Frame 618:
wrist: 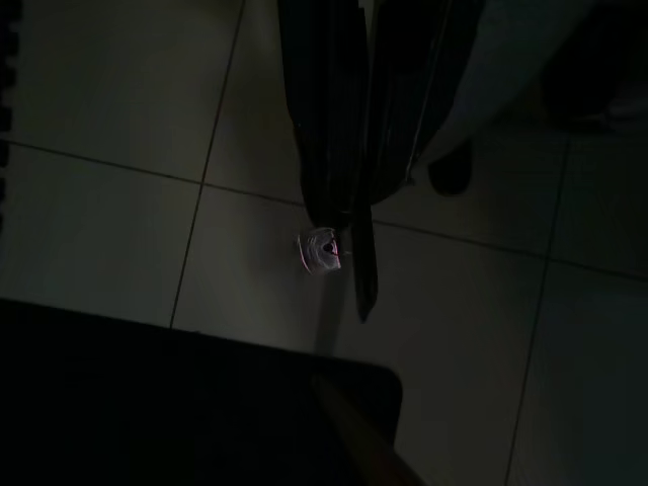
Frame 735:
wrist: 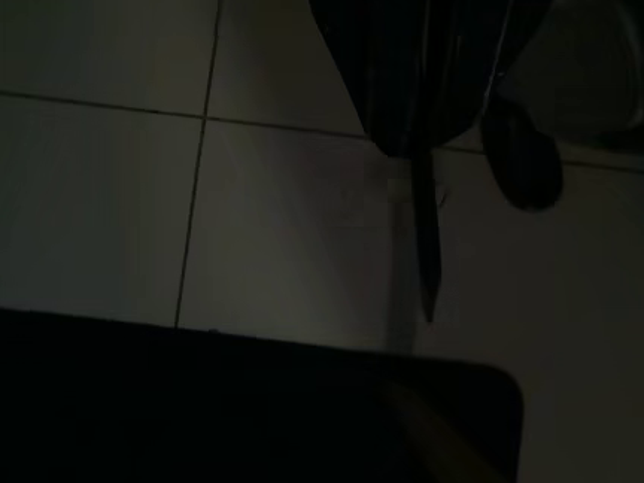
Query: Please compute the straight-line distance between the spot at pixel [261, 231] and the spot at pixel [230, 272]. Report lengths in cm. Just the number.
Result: 5.7
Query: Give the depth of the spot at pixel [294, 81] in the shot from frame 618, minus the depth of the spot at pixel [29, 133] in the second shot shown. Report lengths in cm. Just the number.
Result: -60.9
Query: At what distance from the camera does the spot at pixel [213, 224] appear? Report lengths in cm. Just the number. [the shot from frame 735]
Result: 67.0
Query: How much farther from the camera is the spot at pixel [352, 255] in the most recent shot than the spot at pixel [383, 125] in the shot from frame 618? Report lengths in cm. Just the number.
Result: 57.9
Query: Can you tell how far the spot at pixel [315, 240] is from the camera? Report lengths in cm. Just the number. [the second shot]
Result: 66.0
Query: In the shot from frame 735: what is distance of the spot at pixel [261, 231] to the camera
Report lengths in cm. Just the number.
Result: 66.6
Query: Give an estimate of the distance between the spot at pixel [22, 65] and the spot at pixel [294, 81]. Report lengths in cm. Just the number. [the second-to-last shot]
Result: 77.9
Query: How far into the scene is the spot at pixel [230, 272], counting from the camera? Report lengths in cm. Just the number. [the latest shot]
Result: 67.2
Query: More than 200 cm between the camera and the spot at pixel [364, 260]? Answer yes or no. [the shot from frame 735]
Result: no
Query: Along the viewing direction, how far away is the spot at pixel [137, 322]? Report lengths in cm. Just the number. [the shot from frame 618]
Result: 65.1
